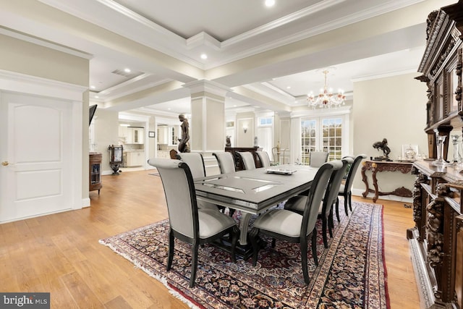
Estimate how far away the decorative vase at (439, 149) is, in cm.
203.9
